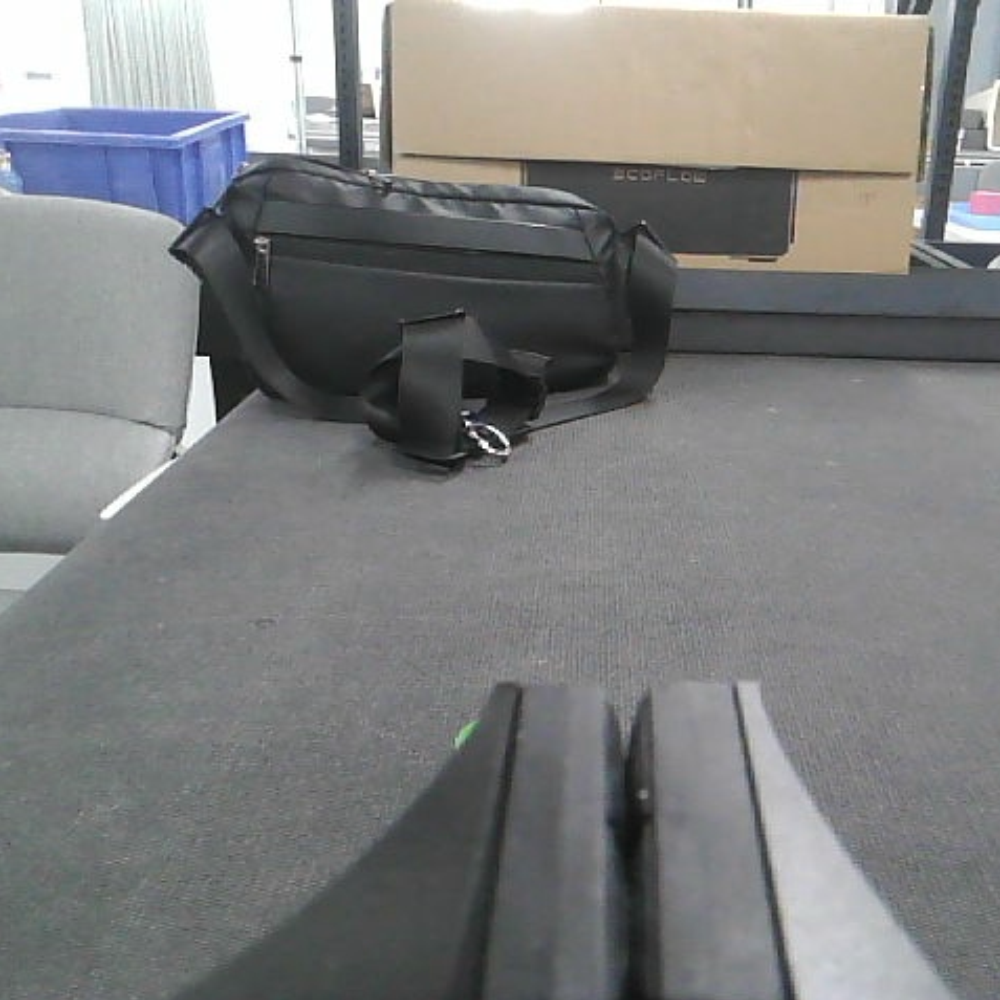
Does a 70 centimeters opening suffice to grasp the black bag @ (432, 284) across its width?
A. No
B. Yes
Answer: B
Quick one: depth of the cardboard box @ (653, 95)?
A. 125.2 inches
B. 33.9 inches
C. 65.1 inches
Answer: B
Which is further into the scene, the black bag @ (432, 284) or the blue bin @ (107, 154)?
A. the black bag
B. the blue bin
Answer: B
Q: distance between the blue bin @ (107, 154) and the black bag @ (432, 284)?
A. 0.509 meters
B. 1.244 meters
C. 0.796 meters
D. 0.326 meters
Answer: C
